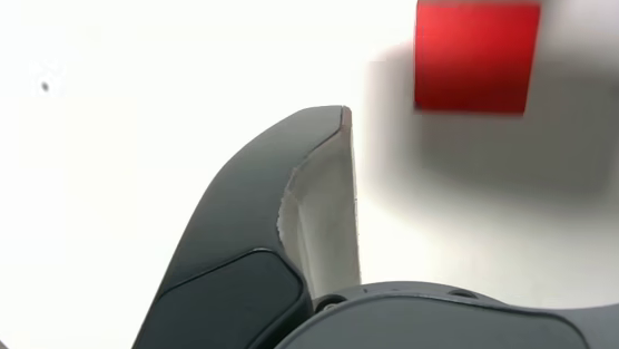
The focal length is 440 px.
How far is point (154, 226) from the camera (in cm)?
29.4
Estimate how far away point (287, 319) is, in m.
0.06
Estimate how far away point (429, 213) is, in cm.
23.8
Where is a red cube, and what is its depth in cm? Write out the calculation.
Position in the image: (475, 30)
Edge pixels: (415, 45), (533, 50)
Span in the image = sqrt((533 - 415)^2 + (50 - 45)^2) = 118 px
Real span: about 4.1 cm
Distance from the camera = focal length * real span / span in the image = 440 * 4.1 / 118 = 15.3 cm
